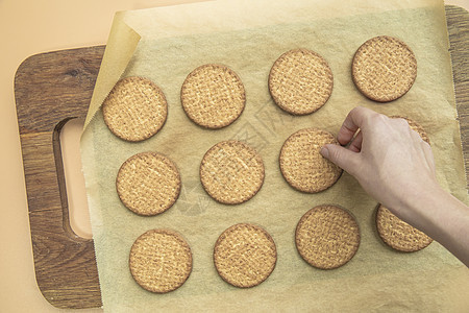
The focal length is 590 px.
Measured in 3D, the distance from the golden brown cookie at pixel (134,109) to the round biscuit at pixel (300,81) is 0.168 m.
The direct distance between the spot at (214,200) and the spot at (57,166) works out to 0.165 m.
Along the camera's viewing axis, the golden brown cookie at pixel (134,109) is 0.592 m out.
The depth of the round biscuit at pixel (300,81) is 0.589 m.
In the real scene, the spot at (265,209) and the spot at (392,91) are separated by 0.173 m, point to point.
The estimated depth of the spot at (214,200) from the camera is 0.595 m.
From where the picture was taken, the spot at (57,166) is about 0.604 m away.
